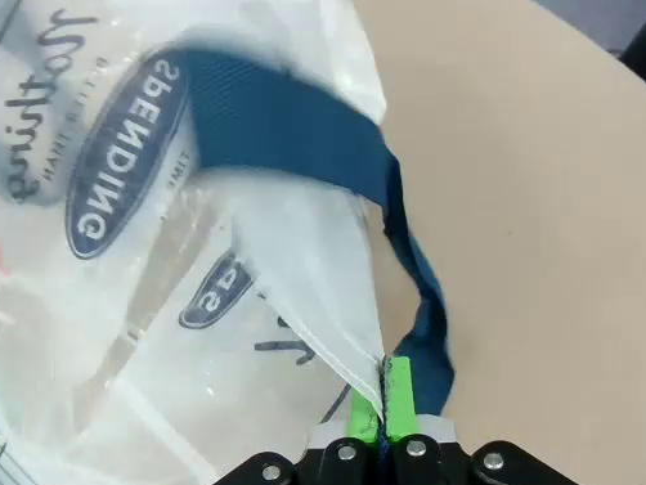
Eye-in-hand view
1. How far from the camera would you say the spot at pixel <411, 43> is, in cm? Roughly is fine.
Its depth is about 37 centimetres.
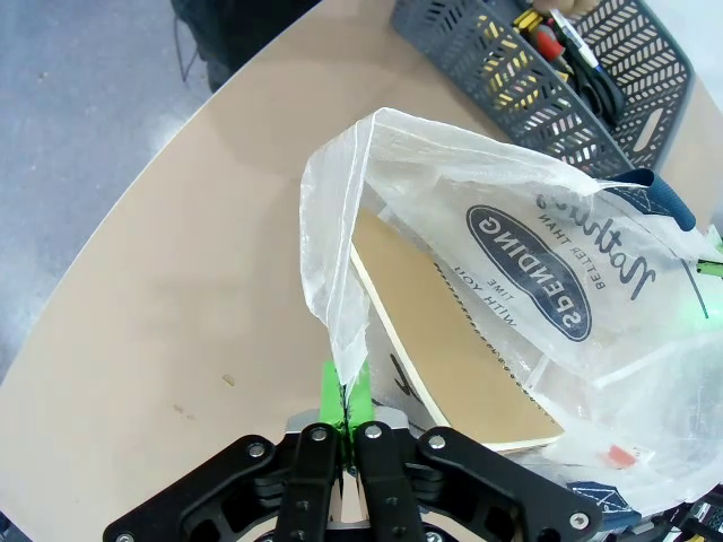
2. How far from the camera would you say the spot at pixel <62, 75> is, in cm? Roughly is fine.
Its depth is about 108 centimetres.
